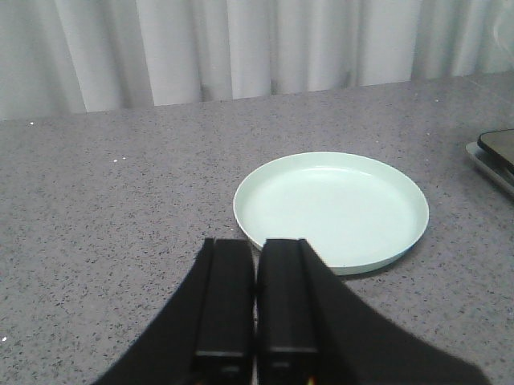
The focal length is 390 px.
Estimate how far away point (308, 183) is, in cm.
44.6
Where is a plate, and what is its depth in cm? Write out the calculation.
Location: (359, 210)
Endpoints: (242, 180), (419, 237)
Span in pixels = √((419 − 242)² + (237 − 180)²) = 186 px
Real span ≈ 18.3 cm
Depth = focal length × real span ÷ span in pixels = 390 × 18.3 ÷ 186 = 38.4 cm
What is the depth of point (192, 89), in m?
0.692
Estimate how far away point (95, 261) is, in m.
0.362
